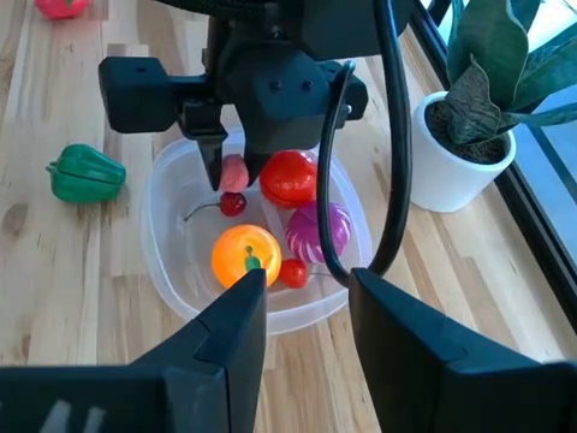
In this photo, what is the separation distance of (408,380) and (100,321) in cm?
27.1

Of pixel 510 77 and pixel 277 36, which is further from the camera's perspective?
pixel 510 77

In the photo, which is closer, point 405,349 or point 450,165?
point 405,349

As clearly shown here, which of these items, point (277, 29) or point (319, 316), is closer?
point (277, 29)

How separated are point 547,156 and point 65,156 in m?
2.39

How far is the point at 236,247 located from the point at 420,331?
22.5 cm

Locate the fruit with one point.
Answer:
[233,175]

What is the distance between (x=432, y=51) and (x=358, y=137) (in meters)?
0.21

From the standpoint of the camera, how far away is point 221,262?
28.4cm

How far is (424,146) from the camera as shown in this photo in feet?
1.18

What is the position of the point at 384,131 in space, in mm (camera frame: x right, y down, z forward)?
(108, -96, 449)

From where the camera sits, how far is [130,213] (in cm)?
33.1

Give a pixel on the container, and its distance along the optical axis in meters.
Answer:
(173,260), 0.319 meters

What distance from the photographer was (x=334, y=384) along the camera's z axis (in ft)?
0.97

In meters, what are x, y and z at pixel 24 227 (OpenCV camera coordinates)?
(-0.213, 0.009, 0.306)

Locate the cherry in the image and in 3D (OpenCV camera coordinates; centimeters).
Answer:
[233, 201], at (-4.8, -1.3, 34.3)

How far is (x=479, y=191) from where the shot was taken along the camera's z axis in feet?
1.40

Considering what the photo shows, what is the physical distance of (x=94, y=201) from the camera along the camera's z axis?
1.079 ft

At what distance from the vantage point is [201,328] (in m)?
0.07

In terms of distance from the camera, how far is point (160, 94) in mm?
234
